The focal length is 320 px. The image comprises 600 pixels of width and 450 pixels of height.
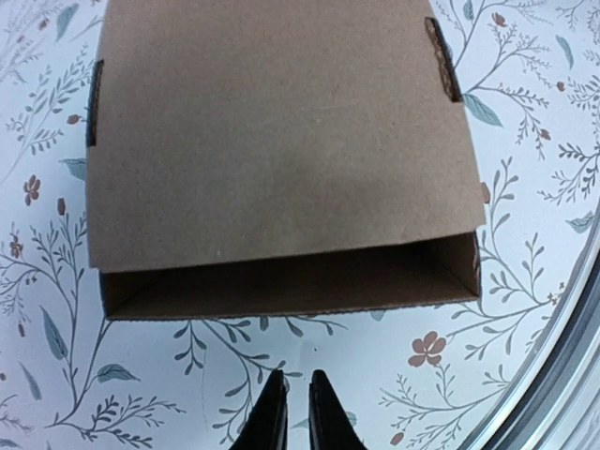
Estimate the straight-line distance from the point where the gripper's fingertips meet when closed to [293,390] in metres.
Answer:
0.04

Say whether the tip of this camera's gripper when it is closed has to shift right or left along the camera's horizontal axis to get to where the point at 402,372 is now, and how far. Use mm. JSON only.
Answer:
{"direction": "right", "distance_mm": 48}

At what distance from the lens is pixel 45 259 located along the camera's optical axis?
0.448 feet

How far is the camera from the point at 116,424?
129 mm

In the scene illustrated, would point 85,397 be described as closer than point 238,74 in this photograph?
No

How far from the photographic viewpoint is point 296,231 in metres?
0.07

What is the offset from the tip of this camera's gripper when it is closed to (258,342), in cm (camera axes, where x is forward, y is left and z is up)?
(4.0, 1.8, -0.1)

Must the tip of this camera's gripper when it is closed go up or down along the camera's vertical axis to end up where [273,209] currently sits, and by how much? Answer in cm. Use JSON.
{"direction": "up", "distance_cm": 5.5}

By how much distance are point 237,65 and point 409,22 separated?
5.2 cm

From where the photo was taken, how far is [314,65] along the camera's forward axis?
78 millimetres

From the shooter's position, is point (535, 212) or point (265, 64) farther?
point (535, 212)

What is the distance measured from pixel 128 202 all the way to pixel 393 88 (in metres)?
0.08

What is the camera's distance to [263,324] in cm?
13.3

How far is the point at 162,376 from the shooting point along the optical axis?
0.13 metres

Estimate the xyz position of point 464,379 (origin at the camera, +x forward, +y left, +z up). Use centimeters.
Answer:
(12.9, -8.2, -7.9)

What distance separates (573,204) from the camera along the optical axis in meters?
0.14

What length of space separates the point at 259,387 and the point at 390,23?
15.0 centimetres

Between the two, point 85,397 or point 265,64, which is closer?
point 265,64

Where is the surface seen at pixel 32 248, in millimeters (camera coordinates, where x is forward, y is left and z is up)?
(137, 150, -16)

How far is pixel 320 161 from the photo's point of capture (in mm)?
76

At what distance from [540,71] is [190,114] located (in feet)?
0.65

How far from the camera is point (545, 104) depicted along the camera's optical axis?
0.14m

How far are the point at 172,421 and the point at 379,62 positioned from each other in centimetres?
17.4

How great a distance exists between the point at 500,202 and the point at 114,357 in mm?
207

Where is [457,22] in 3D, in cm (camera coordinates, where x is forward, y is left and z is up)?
(14.5, -9.3, 11.4)
